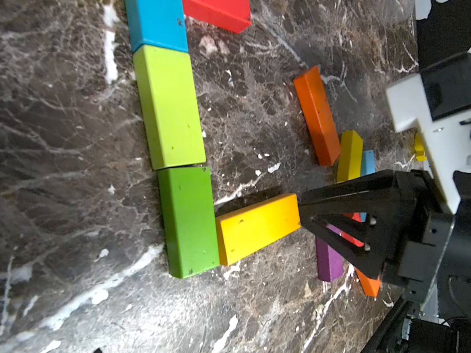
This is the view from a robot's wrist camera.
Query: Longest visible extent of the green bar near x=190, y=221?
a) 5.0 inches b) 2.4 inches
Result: b
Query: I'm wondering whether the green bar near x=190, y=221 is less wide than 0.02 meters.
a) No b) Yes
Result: a
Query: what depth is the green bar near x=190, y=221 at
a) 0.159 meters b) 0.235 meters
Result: a
